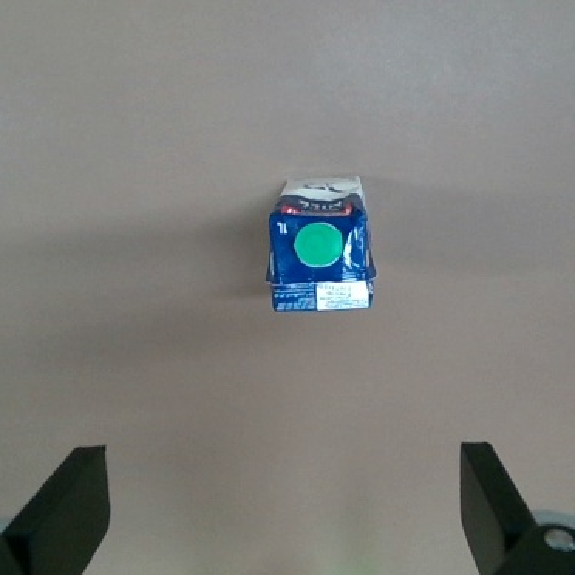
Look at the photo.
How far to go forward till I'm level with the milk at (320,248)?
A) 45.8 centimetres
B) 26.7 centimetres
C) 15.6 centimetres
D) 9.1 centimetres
B) 26.7 centimetres
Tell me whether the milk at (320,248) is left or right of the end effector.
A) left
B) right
B) right
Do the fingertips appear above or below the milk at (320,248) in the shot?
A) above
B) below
B) below
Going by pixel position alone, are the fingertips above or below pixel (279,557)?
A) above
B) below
A) above
